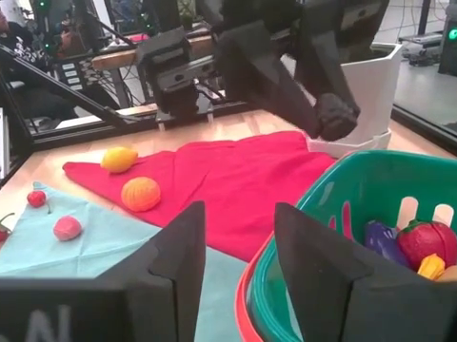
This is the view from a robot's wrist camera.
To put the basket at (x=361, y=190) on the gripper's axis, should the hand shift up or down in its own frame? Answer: down
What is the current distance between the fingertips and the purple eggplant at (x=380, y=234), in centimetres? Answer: 22.3 cm
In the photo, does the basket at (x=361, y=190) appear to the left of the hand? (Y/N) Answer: N
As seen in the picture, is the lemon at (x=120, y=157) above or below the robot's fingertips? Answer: above
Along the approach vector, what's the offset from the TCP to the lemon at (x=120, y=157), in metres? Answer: 0.388 m
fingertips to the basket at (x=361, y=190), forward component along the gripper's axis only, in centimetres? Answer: 16.9 cm
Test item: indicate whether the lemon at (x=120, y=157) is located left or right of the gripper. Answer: left
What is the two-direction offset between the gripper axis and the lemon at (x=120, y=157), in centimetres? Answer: 16.4 cm left; 10.5 cm down
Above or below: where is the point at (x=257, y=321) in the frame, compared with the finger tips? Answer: below
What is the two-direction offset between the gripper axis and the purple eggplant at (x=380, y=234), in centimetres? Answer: 14.0 cm right; 9.7 cm down
